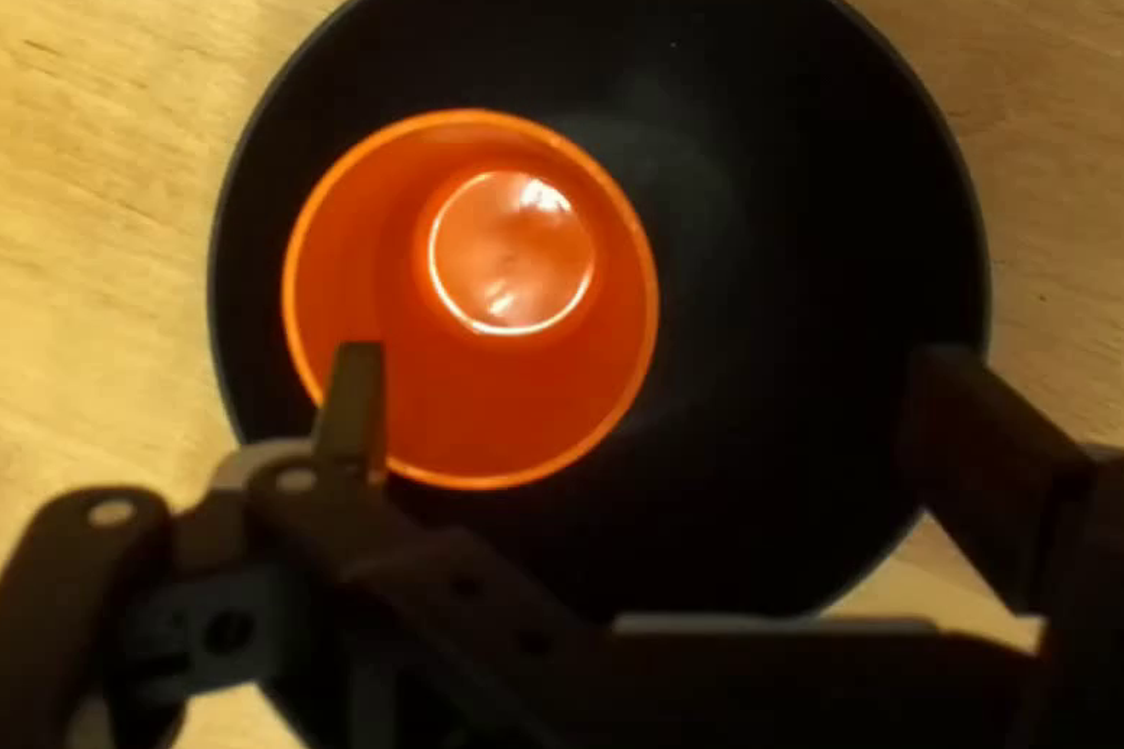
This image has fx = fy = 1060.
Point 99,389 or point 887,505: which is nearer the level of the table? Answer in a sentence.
Point 99,389 is lower.
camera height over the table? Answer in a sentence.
The camera is at 29.8 cm.
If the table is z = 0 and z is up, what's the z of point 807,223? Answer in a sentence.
Its height is 1.7 cm.
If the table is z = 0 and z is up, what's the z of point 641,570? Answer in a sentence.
Its height is 3.4 cm.
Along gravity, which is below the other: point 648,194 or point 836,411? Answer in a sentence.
Point 648,194 is lower.
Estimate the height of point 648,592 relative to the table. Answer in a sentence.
It's 4.0 cm up.
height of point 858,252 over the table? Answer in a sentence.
It's 3.2 cm up.
